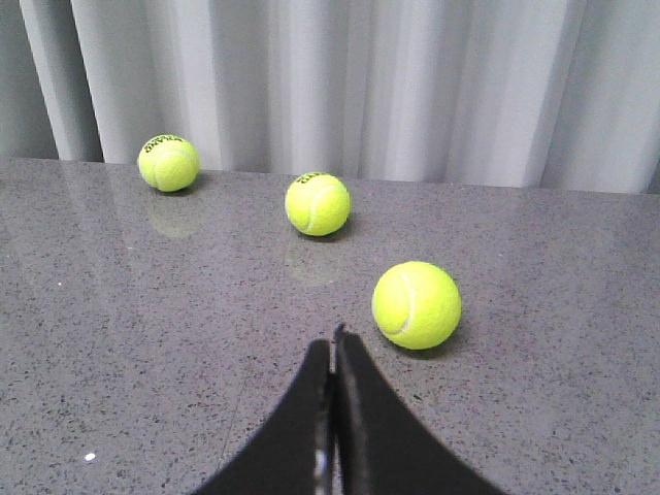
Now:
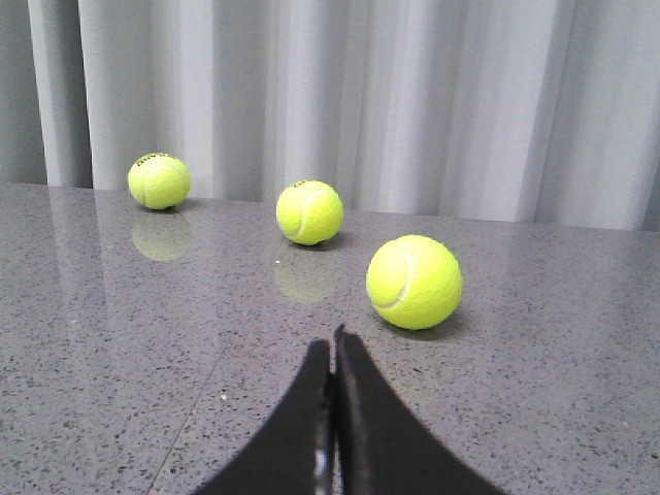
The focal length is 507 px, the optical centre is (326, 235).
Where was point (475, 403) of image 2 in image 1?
[467, 435]
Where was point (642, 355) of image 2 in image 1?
[624, 368]
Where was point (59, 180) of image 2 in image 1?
[69, 155]
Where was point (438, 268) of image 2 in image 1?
[438, 302]
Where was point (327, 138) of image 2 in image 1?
[333, 108]
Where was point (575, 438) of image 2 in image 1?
[551, 472]
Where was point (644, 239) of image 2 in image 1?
[648, 207]
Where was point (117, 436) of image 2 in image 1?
[162, 485]
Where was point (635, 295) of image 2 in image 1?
[628, 288]
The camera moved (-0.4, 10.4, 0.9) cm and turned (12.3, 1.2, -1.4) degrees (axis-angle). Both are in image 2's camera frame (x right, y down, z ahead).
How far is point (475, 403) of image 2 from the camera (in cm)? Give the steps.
Match in image 1: (467, 435)
Lens distortion: small
Corrected for the turn = (467, 435) rotated by (-12.3, -1.2, 1.4) degrees = (465, 577)
Shift in y = 577 - 403 = 174 px
Pixels from centre = 577 - 235 = 342 px
Depth = (focal length * move down - pixels from centre * move ahead) / shift = (507 * 10.4 - 342 * 0.9) / 174 = (5272.8 - 307.8) / 174 = 4965 / 174 = 28.5 cm
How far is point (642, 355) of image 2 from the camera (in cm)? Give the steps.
Match in image 1: (624, 368)
Lens distortion: small
Corrected for the turn = (624, 368) rotated by (-12.3, -1.2, 1.4) degrees = (630, 499)
Shift in y = 499 - 355 = 144 px
Pixels from centre = 499 - 235 = 264 px
Depth = (focal length * move down - pixels from centre * move ahead) / shift = (507 * 10.4 - 264 * 0.9) / 144 = (5272.8 - 237.6) / 144 = 5035.2 / 144 = 35.0 cm
